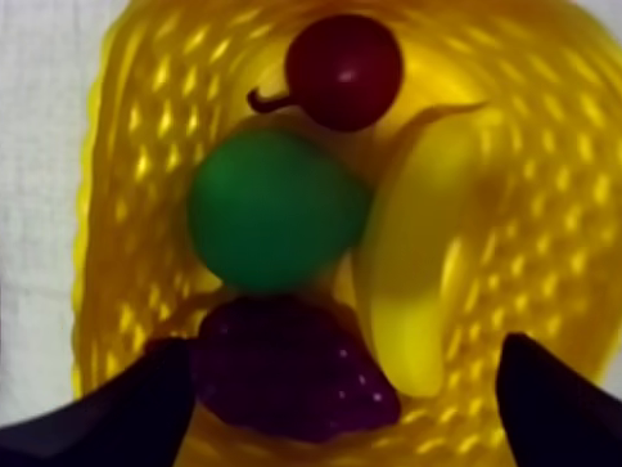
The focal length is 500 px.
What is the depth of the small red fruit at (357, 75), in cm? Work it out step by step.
Physical size ≈ 4.3 cm
Opposite edges: (286, 57), (400, 86)
Size in the image = √((400 − 286)² + (86 − 57)²) = 118 px
Depth = focal length × physical size / size in the image = 500 × 4.3 / 118 = 18.2 cm
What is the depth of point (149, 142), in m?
0.145
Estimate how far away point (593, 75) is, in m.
0.144
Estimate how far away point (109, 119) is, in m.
0.115
